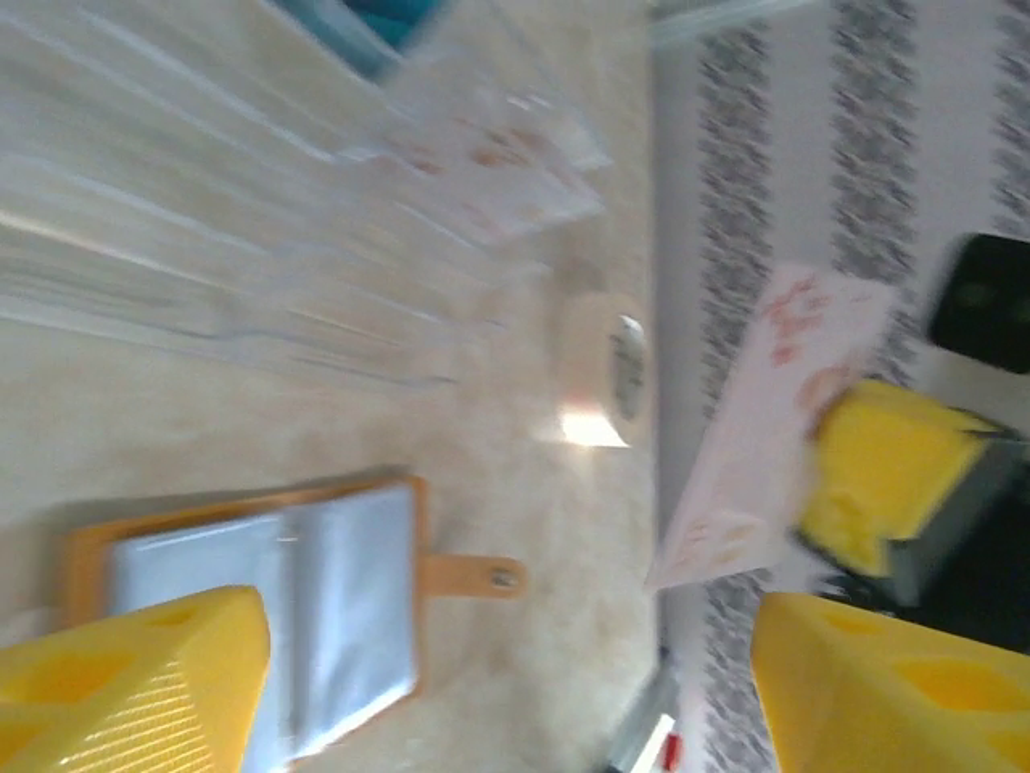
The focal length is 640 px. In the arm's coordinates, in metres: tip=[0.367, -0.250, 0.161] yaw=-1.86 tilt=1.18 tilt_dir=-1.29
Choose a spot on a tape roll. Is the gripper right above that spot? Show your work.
Tape roll: pixel (605, 347)
Spot straight below the gripper: (1, 543)
Gap right in the picture: about 0.332 m
Gap up in the picture: about 0.089 m
Picture right, in the arm's axes = (cos(yaw), sin(yaw)) = (cos(-1.86), sin(-1.86)) = (-0.285, -0.958)
Picture up, in the arm's axes = (-sin(yaw), cos(yaw)) = (0.958, -0.285)
Move = gap right * picture right + gap up * picture up = 0.332 * (-0.285, -0.958) + 0.089 * (0.958, -0.285) = (-0.009, -0.343) m
New position = tip + move = (0.367, -0.250) + (-0.009, -0.343) = (0.358, -0.593) m
Length of the move = sqrt((-0.009)^2 + (-0.343)^2) = 0.343 m
Lined up (within 0.02 m)? 0.343 >= 0.02, so no
